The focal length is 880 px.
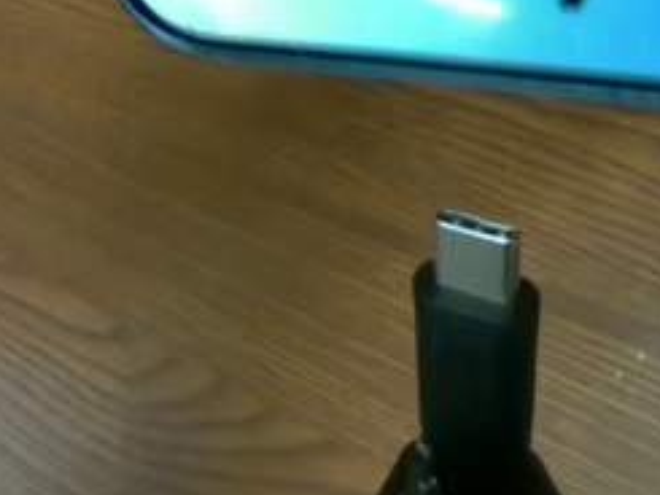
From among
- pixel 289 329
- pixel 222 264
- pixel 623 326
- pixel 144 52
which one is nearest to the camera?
pixel 623 326

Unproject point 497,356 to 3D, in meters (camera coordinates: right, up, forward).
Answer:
(0.016, -0.010, 0.083)

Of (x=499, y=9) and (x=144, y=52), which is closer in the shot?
(x=499, y=9)

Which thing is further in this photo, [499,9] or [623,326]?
[623,326]

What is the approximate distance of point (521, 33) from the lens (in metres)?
0.062

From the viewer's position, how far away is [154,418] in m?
0.431

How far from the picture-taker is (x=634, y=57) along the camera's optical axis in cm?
5.8

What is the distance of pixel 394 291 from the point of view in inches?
14.49

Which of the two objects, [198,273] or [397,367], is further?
[198,273]

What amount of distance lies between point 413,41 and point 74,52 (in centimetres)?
47.4

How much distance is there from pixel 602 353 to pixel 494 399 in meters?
0.245

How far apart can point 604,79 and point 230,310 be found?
1.193 feet

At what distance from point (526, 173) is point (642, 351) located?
8.4 centimetres

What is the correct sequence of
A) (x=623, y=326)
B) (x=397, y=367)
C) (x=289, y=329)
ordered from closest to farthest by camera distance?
(x=623, y=326) < (x=397, y=367) < (x=289, y=329)

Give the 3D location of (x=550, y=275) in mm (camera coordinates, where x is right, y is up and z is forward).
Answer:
(85, -11, 329)

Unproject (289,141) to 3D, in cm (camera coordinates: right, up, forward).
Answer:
(-1.7, 5.0, 41.3)

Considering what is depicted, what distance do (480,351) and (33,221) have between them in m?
0.451

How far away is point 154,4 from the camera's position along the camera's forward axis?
0.244 feet

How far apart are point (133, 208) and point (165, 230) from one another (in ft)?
0.085

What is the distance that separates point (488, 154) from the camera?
1.156 ft

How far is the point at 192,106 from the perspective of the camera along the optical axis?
0.451 m

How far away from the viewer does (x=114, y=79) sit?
0.486 meters

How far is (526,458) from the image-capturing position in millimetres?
87
